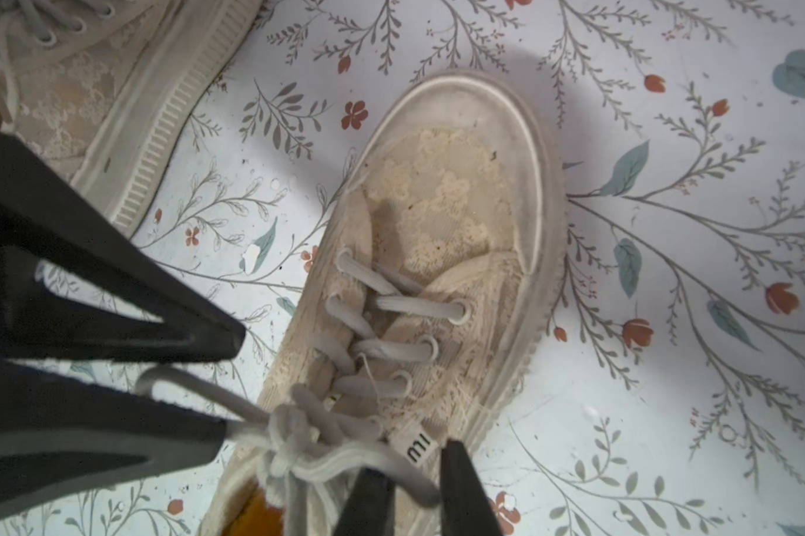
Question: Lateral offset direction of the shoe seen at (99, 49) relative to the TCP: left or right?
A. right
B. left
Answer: B.

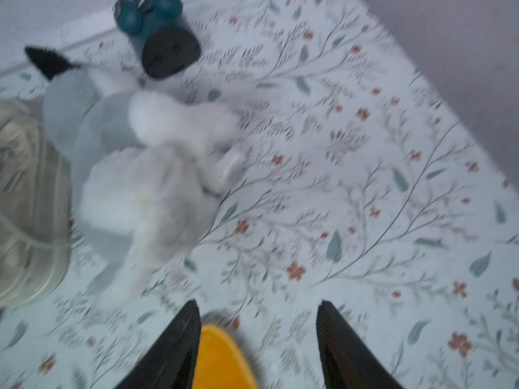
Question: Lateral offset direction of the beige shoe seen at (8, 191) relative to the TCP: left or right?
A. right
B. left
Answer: B.

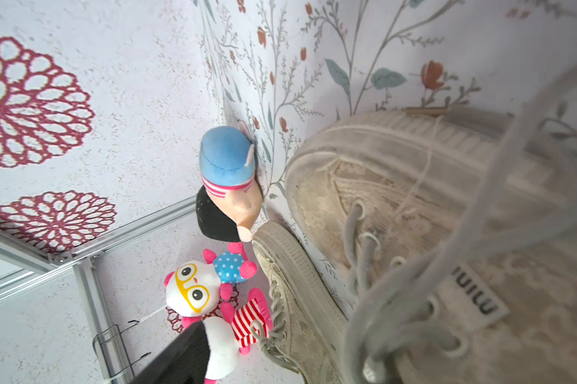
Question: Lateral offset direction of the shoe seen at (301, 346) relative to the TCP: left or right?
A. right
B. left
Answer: B.

